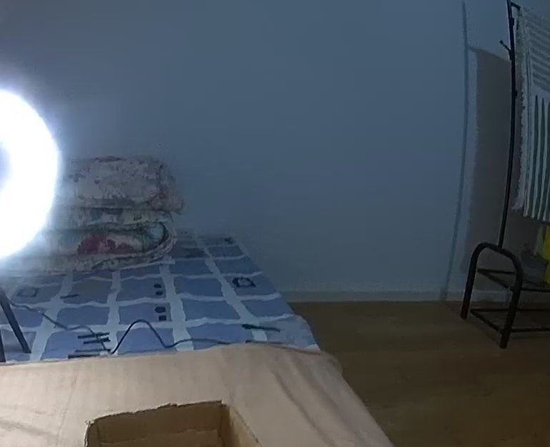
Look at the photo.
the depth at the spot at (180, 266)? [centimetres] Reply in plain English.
The spot at (180, 266) lies at roughly 131.8 centimetres from the camera.

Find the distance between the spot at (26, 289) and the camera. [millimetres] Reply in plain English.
In camera coordinates, the spot at (26, 289) has a depth of 1061 millimetres.

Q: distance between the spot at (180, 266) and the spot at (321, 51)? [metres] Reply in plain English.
The spot at (321, 51) lies at a distance from the spot at (180, 266) of about 1.140 metres.

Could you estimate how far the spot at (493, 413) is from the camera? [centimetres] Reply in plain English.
Looking through the camera, the spot at (493, 413) is about 118.9 centimetres away.

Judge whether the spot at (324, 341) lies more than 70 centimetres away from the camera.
yes

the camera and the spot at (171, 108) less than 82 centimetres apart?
no

